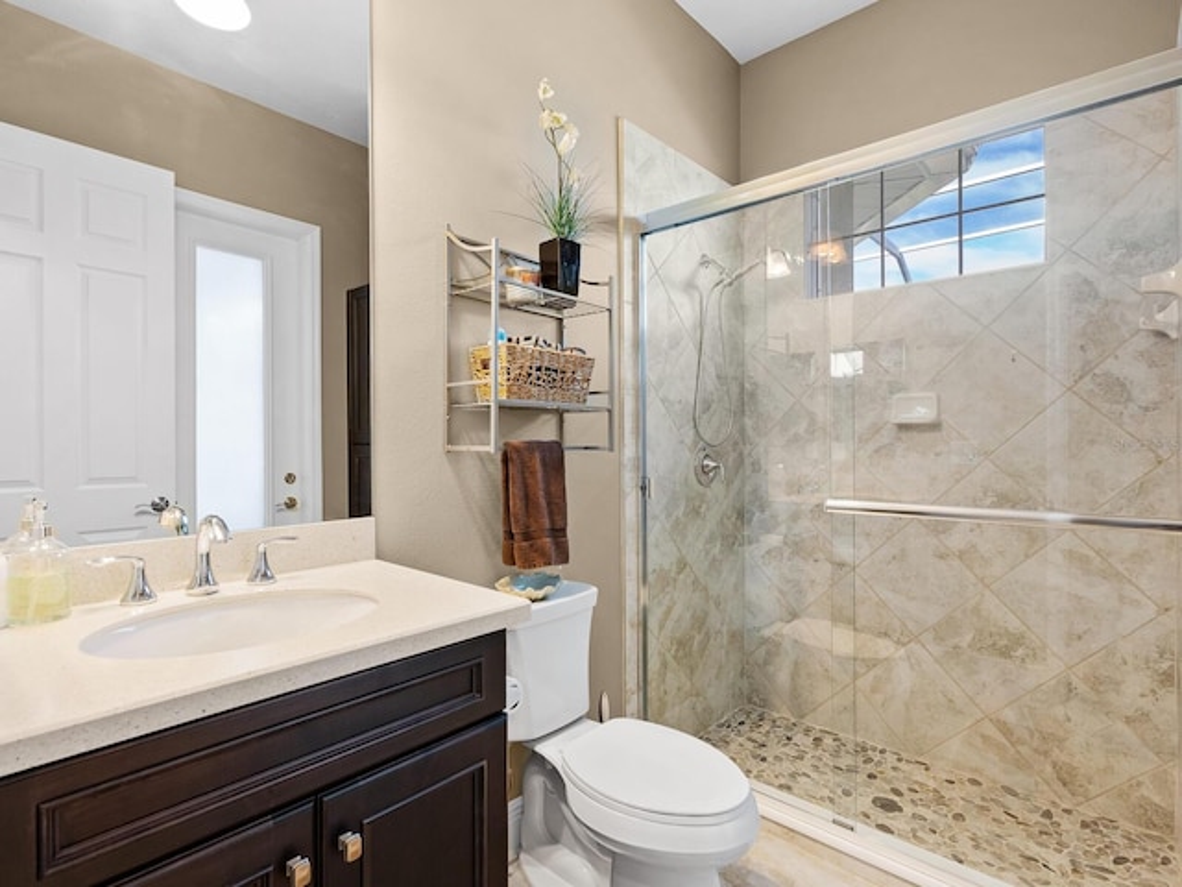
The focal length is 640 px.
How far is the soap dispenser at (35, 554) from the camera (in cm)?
99.3
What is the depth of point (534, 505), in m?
1.68
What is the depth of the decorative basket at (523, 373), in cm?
163.3
